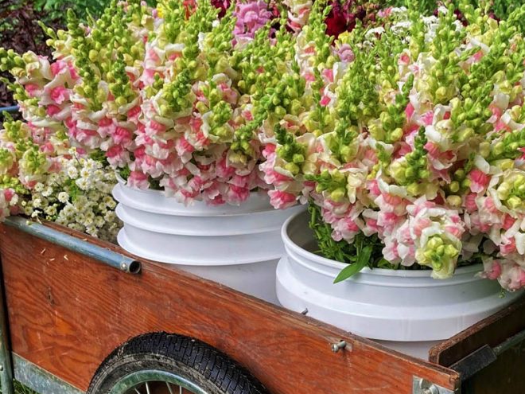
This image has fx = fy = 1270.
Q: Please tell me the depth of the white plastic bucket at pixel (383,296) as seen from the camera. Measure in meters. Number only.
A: 1.539
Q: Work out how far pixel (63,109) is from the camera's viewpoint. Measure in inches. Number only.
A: 66.5
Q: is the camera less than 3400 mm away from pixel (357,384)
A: Yes
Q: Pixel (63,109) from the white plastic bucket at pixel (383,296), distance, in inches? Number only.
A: 19.9
